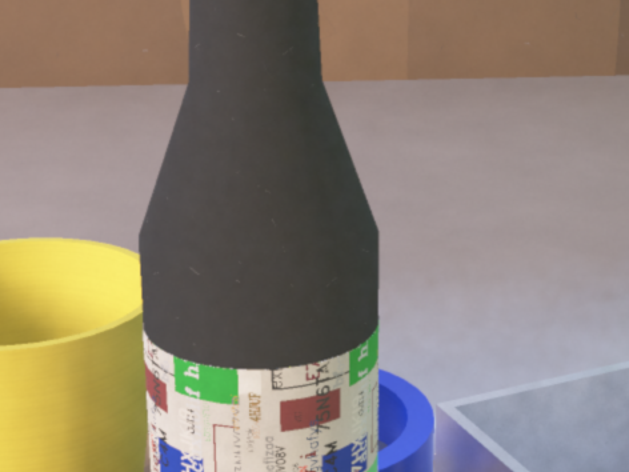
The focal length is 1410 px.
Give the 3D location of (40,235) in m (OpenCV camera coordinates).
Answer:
(-0.145, 0.000, 0.750)

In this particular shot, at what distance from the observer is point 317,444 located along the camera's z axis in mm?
344

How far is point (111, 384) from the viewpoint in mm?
411

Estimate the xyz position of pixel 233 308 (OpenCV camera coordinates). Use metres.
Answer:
(-0.019, 0.017, 0.328)

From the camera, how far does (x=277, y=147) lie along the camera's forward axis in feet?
1.067

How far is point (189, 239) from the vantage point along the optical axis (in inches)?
12.96

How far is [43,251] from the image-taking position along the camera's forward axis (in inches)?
18.46

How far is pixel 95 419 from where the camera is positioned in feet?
1.351

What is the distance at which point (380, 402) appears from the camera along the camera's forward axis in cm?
53.0

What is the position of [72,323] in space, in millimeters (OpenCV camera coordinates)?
(-81, 29, 473)

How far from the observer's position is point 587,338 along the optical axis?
2.044 feet

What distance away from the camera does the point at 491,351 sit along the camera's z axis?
61.1 cm
